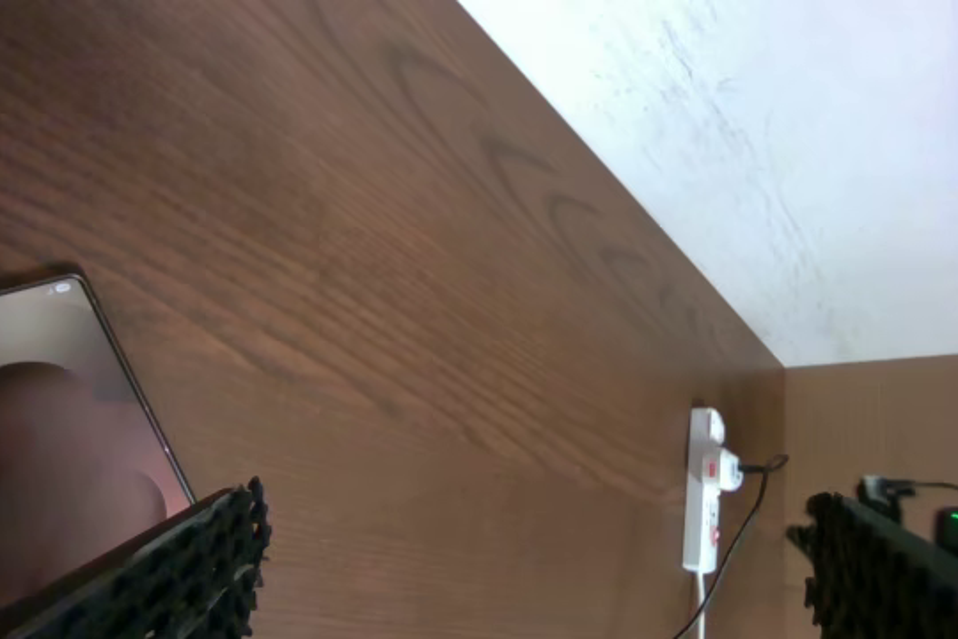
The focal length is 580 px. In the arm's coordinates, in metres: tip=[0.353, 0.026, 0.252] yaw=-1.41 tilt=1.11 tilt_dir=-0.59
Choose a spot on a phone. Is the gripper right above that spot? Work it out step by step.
Phone: at (82, 485)
Going straight down, the gripper lands at: (59, 485)
Gap right in the picture ≈ 0.008 m
Gap up in the picture ≈ 0.000 m
Picture right, in the arm's axes = (cos(yaw), sin(yaw)) = (cos(-1.41), sin(-1.41)) = (0.160, -0.987)
Picture up, in the arm's axes = (-sin(yaw), cos(yaw)) = (0.987, 0.160)
Move = gap right × picture right + gap up × picture up = 0.008 × (0.160, -0.987) + 0.000 × (0.987, 0.160) = (0.001, -0.008) m
Goal = tip + move = (0.353, 0.026) + (0.001, -0.008) = (0.354, 0.018) m
Distance to move = √(0.001² + (-0.008)²) = 0.008 m
Lined up (within 0.02 m)? 0.008 < 0.02, so yes
